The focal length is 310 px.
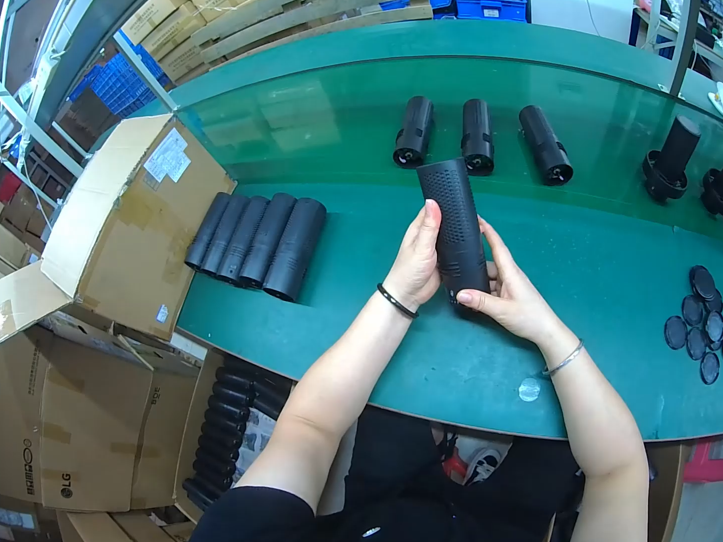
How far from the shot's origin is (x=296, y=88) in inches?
60.00

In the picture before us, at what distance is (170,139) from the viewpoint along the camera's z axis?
45.2 cm

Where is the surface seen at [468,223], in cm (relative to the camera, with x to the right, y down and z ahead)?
(11.1, -5.0, 30.6)

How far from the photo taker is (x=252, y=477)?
227mm

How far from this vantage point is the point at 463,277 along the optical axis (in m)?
0.324

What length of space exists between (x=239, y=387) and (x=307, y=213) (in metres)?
0.697

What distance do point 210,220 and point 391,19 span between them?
101.1 cm

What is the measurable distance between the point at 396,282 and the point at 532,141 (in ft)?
1.191

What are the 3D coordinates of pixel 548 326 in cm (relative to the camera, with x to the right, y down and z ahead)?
(20.0, 6.1, 28.4)

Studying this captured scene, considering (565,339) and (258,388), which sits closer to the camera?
(565,339)

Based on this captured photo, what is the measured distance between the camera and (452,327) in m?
0.387

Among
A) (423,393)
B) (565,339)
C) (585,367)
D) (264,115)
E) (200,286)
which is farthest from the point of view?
(264,115)

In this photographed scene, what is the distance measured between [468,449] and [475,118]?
0.991 m

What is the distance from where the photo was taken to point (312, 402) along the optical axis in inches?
13.04

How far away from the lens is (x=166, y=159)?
45.4 centimetres

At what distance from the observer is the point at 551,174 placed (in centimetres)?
41.2

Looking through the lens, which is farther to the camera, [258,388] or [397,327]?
[258,388]

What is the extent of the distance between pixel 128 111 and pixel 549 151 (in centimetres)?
252.9

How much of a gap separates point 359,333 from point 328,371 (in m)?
0.057

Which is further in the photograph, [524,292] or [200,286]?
[200,286]

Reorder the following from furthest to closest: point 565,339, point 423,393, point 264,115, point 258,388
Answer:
point 264,115
point 258,388
point 423,393
point 565,339

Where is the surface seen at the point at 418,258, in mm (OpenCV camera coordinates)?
(60, -13, 321)

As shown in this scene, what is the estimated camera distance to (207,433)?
2.844 feet
